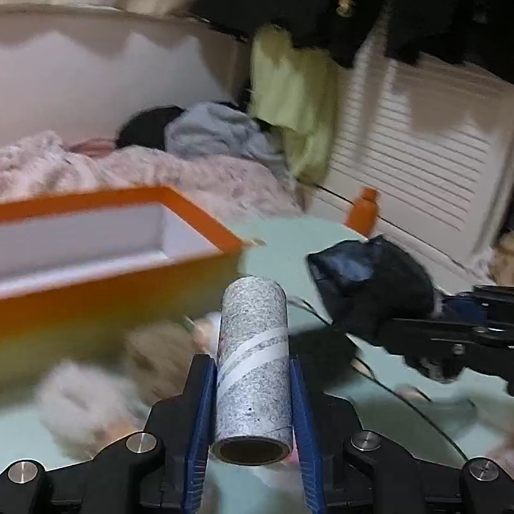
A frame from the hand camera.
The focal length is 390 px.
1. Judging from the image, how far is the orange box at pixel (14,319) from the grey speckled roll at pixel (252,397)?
5.9 inches.
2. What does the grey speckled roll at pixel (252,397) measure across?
0.8 inches.
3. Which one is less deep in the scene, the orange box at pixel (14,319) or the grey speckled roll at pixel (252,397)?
The grey speckled roll.
